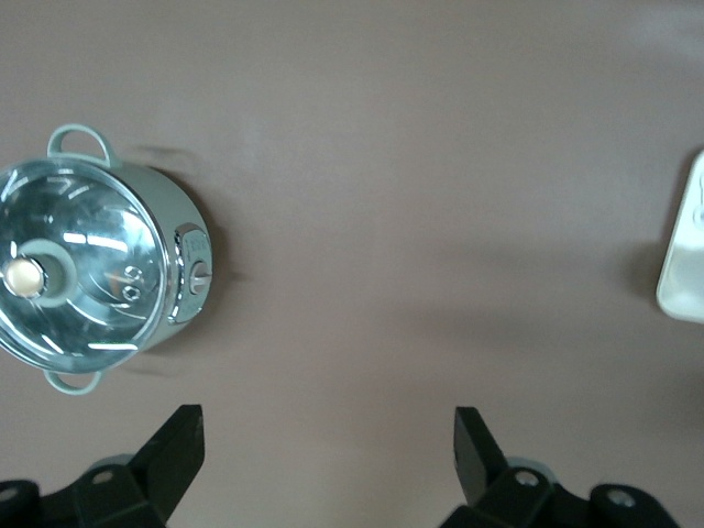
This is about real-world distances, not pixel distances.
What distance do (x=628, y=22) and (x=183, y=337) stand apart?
0.710 m

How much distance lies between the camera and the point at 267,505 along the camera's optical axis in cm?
64.1

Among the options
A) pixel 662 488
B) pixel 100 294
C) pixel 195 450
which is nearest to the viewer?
pixel 195 450

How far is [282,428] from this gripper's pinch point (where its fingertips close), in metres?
0.497

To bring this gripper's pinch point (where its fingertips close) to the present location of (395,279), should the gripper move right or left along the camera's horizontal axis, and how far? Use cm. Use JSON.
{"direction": "right", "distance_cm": 6.4}

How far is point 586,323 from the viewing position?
0.571 metres

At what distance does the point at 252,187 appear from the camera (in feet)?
1.879

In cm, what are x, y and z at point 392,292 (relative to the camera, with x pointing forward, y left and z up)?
(58.2, -5.0, -3.2)

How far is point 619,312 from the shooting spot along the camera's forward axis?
1.857ft

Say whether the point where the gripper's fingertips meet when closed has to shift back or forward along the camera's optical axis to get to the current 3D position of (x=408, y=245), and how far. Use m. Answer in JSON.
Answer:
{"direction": "forward", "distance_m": 0.407}

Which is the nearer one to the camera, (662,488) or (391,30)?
(391,30)

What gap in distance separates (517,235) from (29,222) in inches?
23.31

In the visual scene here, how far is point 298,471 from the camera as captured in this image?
62.9 cm

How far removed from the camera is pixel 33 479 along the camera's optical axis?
660mm

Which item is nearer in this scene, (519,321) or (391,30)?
(391,30)

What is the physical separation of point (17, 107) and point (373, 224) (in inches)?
20.09

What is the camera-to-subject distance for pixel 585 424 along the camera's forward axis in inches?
23.29

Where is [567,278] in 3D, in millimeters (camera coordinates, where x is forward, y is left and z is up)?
(564, -281, -13)

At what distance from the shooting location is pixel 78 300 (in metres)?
0.512

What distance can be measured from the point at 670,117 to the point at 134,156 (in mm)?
696

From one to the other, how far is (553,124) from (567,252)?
165 millimetres

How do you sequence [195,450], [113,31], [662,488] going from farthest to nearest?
[662,488] → [113,31] → [195,450]

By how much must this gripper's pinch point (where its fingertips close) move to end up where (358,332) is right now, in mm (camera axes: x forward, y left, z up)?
(429, -14, -27)

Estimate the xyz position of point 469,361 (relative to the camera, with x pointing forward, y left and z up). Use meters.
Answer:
(0.589, -0.157, -0.128)

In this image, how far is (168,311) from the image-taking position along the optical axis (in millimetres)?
484

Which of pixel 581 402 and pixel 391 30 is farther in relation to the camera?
pixel 581 402

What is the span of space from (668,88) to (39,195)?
758 mm
